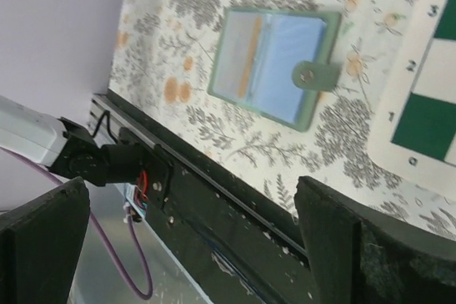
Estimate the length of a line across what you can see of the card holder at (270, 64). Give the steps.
True span ≈ 10.3 cm
Opposite edges: (265, 117), (289, 11)
Apparent span = √((289 - 265)² + (117 - 11)²) = 109 px
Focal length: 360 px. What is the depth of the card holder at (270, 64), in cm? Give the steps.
Distance from the camera = focal length × true span / apparent span = 360 × 10.3 / 109 = 34.0 cm
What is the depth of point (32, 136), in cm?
46.1
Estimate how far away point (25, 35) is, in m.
0.718
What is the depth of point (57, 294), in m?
0.114
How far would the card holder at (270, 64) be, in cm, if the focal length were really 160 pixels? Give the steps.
Distance from the camera = focal length × true span / apparent span = 160 × 10.3 / 109 = 15.1 cm
